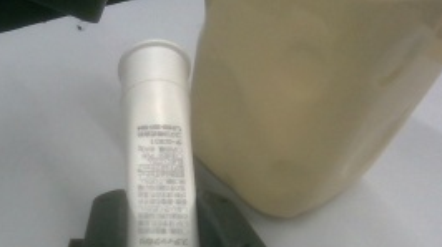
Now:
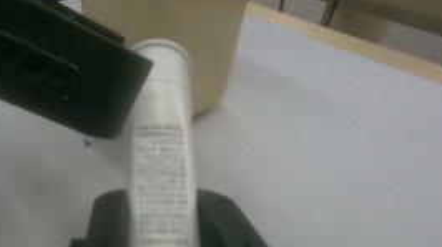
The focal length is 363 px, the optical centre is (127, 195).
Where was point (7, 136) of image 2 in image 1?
[81, 206]
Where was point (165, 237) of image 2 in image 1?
moved
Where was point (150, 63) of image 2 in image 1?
moved
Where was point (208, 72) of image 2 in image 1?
[365, 149]
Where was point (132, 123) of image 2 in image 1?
moved
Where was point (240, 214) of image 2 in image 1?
on the gripper
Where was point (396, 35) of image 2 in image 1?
out of view
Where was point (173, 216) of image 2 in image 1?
moved
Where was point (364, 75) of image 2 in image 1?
out of view
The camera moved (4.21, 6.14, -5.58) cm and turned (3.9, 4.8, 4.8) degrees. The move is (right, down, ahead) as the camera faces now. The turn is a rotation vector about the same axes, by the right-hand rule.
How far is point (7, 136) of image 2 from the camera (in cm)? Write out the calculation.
Same point in image 1: (81, 206)
Lens distortion: small
Without the rotation = (81, 206) rotated by (-3.9, -4.8, -4.8) degrees = (52, 236)
Parallax in y = 236 - 136 = 100 px
Pixels from centre = 236 - 195 = 41 px
Depth = (focal length * move down - pixels from centre * move ahead) / parallax = (363 * 6.14 - 41 * (-5.58)) / 100 = (2228.82 - (-228.78)) / 100 = 2457.6 / 100 = 24.6 cm
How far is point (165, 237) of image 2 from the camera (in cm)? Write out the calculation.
Same point in image 1: it moved, so can't triangulate
Estimated depth ≈ 7.7 cm
